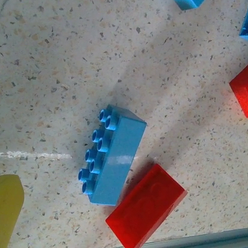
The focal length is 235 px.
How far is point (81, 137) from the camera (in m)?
0.176
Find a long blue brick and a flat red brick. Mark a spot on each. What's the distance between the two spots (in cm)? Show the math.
Long blue brick: at (111, 154), depth ~ 15.3 cm
Flat red brick: at (146, 204), depth ~ 18.6 cm
Offset across the image ~ 5.3 cm
Depth offset = 18.6 - 15.3 = 3.3 cm
Straight-line distance = sqrt(offset across the image**2 + depth offset**2) = sqrt(5.3**2 + 3.3**2) = 6.2 cm
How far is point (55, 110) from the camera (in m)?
0.163
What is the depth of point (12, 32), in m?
0.141
